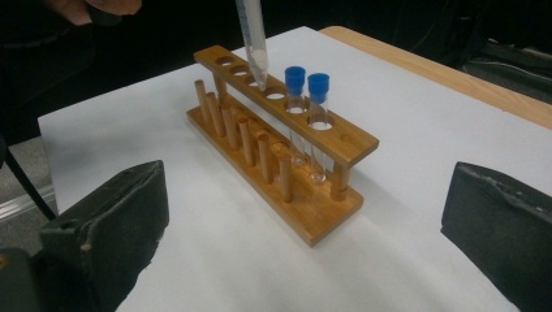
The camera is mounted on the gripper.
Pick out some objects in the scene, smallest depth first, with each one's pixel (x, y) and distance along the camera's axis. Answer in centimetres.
clear plastic centrifuge tube: [318, 82]; 20.8 cm
clear plastic centrifuge tube: [294, 76]; 21.7 cm
wooden test tube rack: [250, 144]; 27.8 cm

